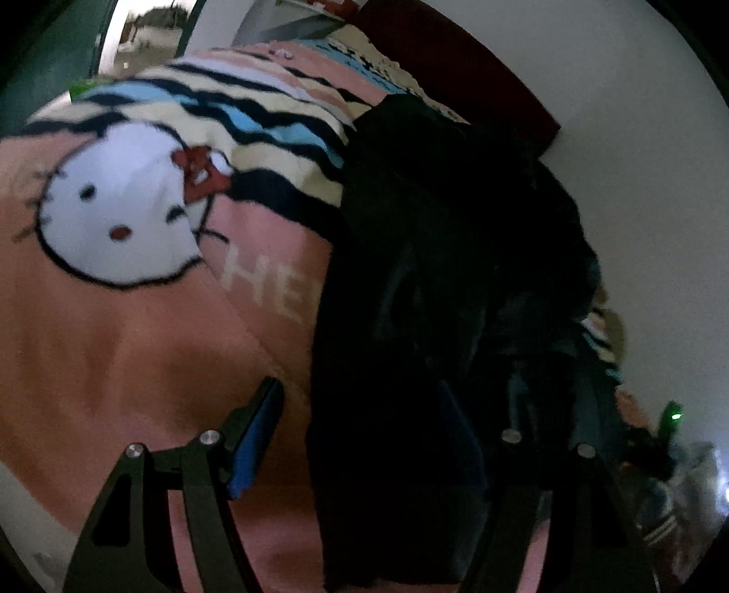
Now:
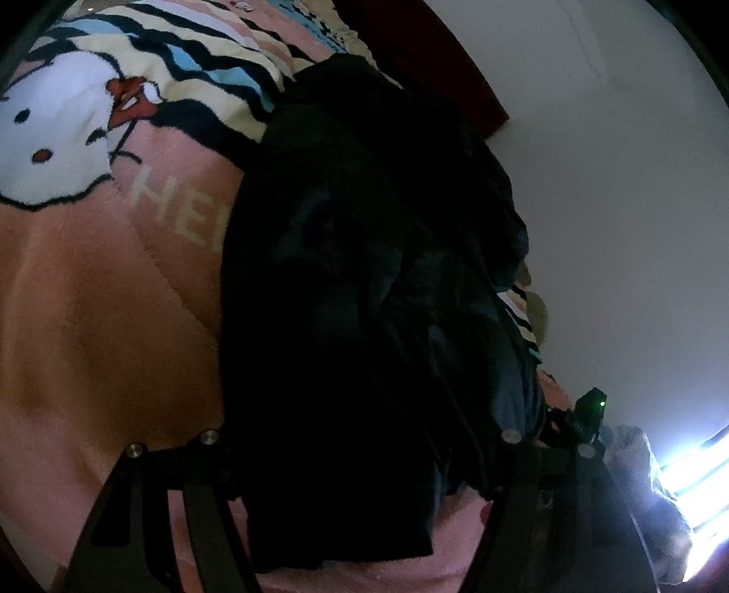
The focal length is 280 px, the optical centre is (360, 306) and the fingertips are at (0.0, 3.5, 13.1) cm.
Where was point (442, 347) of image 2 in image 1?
[523, 395]
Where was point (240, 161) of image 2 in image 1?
[325, 232]
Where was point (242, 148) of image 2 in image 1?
[323, 216]
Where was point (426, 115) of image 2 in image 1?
[487, 155]
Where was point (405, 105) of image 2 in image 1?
[465, 146]
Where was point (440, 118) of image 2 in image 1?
[501, 156]
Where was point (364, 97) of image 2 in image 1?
[426, 145]
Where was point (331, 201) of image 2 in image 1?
[417, 271]
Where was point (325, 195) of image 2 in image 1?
[411, 267]
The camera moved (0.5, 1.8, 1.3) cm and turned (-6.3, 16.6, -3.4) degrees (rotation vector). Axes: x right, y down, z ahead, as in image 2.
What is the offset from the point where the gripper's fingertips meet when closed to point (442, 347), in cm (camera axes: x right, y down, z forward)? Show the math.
Same point in image 1: (523, 395)
Lens distortion: too large to triangulate
Estimated depth: about 12.8 cm
Right of the camera: about 3.9 cm
Down from the camera: about 1.9 cm
From the fingertips = (right, down, depth) - fingertips = (3.9, 1.9, 12.8) - (0.0, 3.5, 13.1) = (3.9, -1.6, -0.3) cm
If I closed now, would that point be between the fingertips? maybe
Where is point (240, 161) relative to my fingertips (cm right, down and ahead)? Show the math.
Same point in image 1: (325, 232)
Lens distortion: too large to triangulate
Estimated depth: about 14.3 cm
Right of the camera: about -7.4 cm
Down from the camera: about -8.9 cm
From the fingertips = (right, down, depth) - fingertips = (-7.4, -8.9, 14.3) - (0.0, 3.5, 13.1) = (-7.4, -12.4, 1.2) cm
If I closed now, would that point be between the fingertips? no
